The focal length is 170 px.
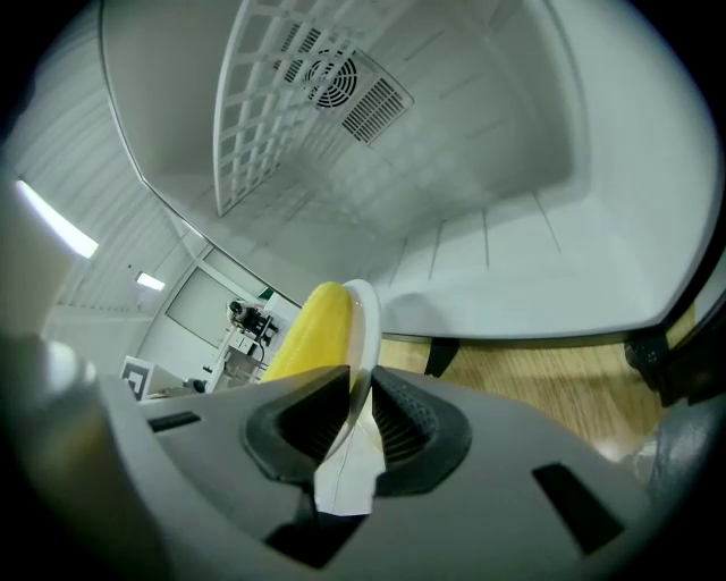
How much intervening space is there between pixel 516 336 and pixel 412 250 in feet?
0.664

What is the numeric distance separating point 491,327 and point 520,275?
0.057m

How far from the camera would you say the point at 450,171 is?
19.8cm

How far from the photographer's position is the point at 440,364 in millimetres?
184

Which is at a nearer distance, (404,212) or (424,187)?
(424,187)

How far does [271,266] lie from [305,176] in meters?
0.192

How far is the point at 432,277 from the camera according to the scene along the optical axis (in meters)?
0.211

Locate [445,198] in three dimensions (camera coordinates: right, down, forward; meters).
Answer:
(0.127, -0.140, 0.234)

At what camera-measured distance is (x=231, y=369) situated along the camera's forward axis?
75.33 inches

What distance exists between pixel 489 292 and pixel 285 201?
33.5cm

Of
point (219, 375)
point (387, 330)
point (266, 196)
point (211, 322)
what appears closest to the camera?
point (387, 330)

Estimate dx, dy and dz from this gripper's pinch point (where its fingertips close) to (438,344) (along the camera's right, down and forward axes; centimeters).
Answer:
(9.6, 1.4, 8.2)

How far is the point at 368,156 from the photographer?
229mm

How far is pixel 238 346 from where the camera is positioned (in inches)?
142.40

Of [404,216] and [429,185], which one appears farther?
[404,216]

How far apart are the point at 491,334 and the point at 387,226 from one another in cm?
27.3

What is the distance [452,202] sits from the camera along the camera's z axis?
0.233 m

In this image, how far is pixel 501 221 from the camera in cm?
16.8

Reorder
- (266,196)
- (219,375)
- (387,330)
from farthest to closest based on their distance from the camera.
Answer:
(219,375)
(266,196)
(387,330)

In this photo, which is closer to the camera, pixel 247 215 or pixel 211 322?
pixel 247 215

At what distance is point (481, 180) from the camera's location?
0.185 metres

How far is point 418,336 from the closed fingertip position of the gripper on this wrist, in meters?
0.106

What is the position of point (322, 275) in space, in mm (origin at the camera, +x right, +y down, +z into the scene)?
(-74, -23, 306)

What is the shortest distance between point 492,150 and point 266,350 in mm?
4502

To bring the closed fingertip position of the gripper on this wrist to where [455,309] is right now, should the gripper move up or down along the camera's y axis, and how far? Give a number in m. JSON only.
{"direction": "up", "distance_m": 0.031}

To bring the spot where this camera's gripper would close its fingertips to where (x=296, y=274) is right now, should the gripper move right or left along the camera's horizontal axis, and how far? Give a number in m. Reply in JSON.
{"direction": "left", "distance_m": 0.107}

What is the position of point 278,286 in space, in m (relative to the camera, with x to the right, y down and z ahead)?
(-0.138, -0.002, 0.260)
